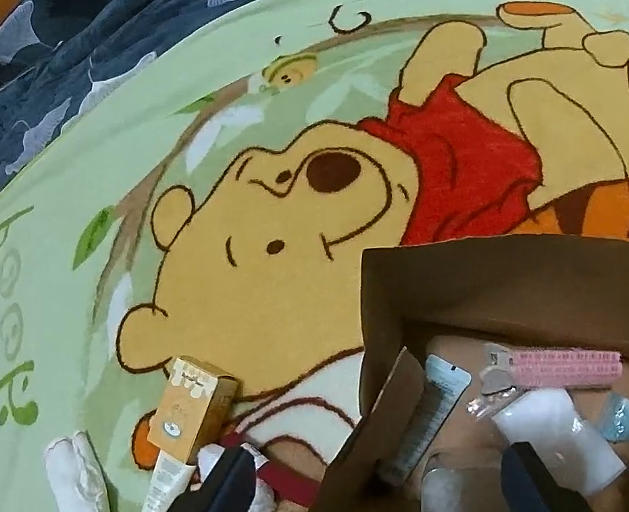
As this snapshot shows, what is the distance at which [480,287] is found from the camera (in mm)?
208

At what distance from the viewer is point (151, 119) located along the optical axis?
1.870 ft

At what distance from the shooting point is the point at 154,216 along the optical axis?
0.47 metres

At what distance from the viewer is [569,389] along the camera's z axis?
26.0 centimetres

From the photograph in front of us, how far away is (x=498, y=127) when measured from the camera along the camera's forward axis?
0.39 meters

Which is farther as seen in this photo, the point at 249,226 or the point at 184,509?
the point at 249,226

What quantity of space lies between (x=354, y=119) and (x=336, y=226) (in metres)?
0.14

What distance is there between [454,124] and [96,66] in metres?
0.83

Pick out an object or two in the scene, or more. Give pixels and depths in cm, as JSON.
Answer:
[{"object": "open brown cardboard box", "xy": [560, 293], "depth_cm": 19.2}]

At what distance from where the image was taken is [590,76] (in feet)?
1.28

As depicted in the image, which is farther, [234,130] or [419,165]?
[234,130]

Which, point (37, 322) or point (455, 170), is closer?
point (455, 170)

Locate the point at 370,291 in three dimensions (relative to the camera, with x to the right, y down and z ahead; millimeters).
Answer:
(25, 15, 182)

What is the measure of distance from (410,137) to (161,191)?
29.5cm

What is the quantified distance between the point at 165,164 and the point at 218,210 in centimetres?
13.3

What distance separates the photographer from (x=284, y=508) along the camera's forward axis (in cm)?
29.6

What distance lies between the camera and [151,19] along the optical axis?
2.596 feet

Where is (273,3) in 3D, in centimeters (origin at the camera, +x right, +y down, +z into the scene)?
(-8.6, -43.5, 61.8)
